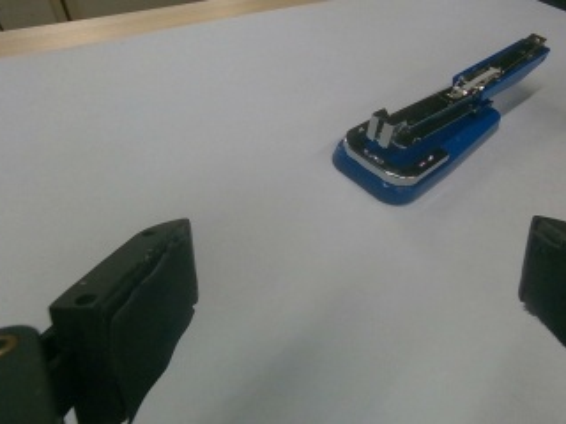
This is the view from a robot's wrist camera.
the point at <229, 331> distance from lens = 0.16m
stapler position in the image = <441, 124>
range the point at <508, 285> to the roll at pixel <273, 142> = no roll in this image
